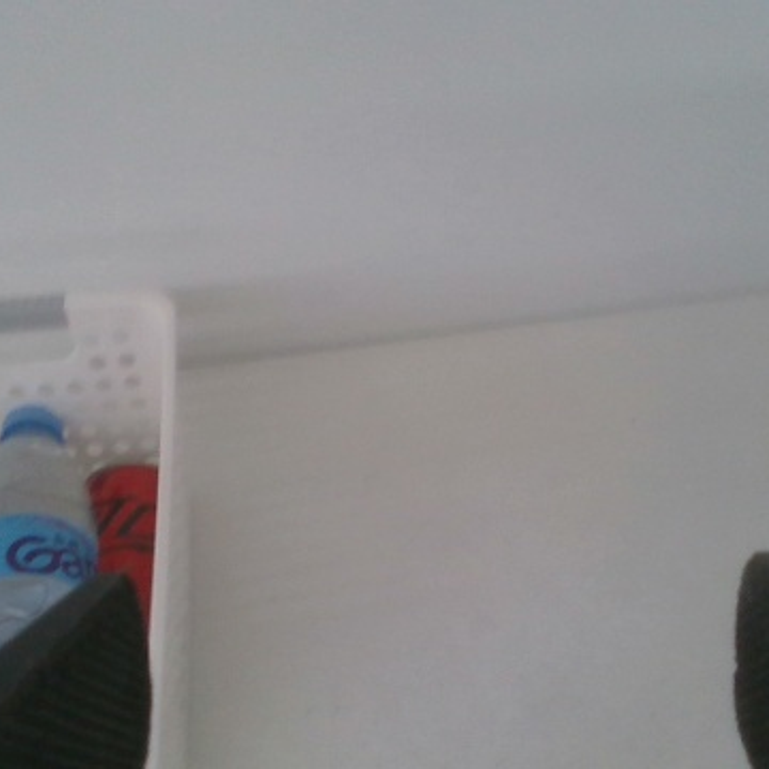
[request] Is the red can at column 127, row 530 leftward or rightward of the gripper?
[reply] left
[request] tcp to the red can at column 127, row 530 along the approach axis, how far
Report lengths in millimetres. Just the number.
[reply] 338
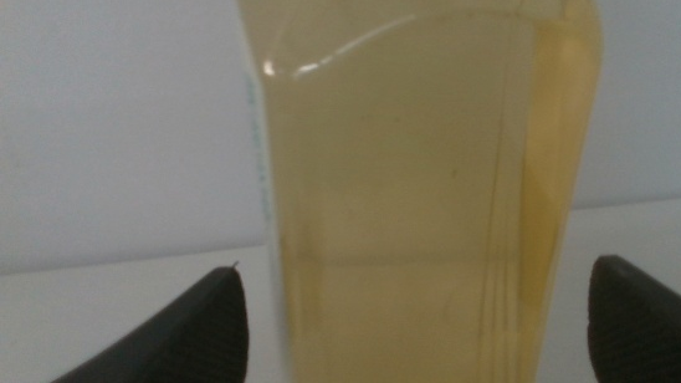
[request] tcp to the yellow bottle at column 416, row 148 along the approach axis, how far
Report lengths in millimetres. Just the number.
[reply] 134
